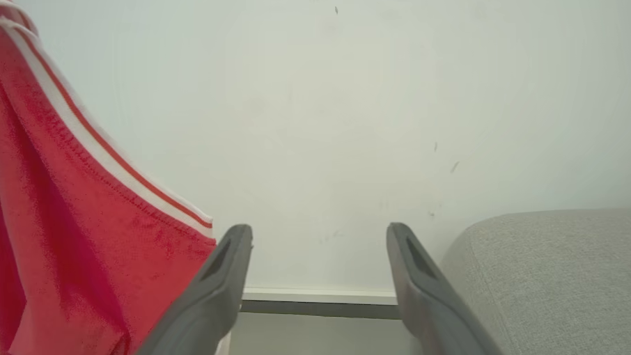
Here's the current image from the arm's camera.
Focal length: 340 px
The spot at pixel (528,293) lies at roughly 0.29 metres from the camera.
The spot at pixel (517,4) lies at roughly 0.46 metres from the camera.
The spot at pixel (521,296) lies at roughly 0.29 metres from the camera.
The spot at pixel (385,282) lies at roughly 0.65 metres from the camera.
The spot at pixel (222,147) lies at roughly 0.61 metres from the camera.
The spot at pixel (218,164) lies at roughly 0.63 metres from the camera.
